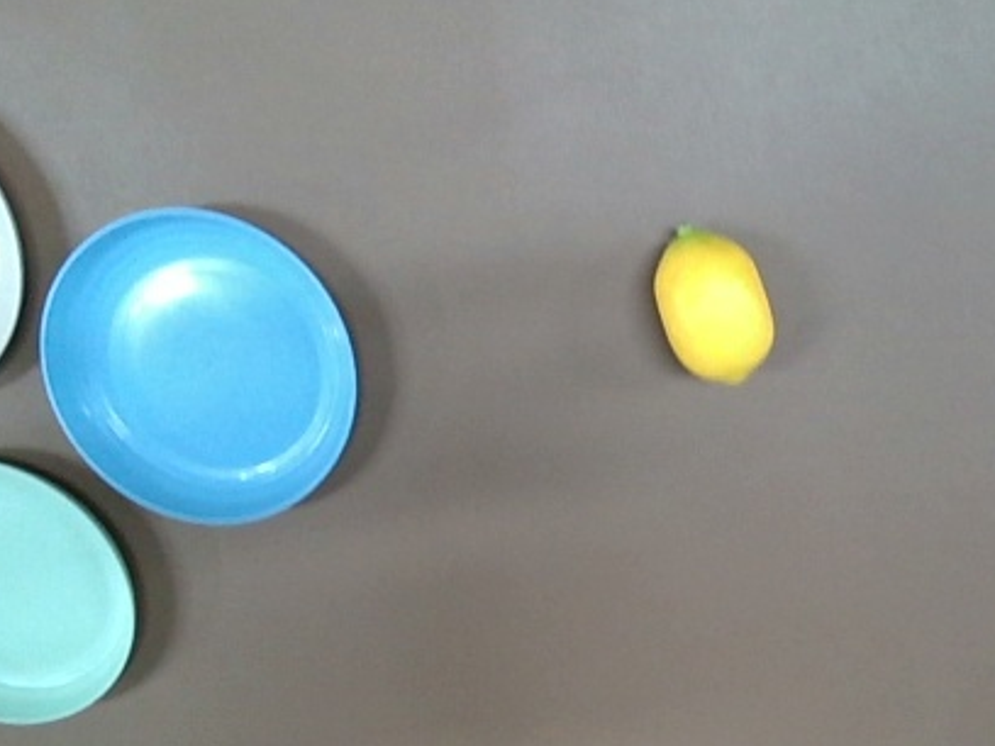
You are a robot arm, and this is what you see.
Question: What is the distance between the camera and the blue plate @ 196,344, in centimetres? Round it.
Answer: 58 centimetres

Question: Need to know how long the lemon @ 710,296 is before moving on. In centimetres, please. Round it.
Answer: 9 centimetres

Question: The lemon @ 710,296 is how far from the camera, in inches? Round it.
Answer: 20 inches

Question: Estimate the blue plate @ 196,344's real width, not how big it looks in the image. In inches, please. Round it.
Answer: 8 inches

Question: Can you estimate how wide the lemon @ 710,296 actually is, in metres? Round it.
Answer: 0.06 metres

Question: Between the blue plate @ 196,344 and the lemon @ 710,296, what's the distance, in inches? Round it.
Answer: 13 inches

